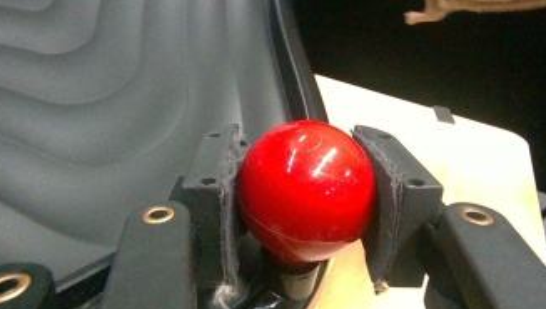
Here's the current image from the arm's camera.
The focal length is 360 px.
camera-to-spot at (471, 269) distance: 5.9 cm
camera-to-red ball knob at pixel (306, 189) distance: 8.1 cm
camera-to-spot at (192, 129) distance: 17.5 cm
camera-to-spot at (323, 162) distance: 8.3 cm
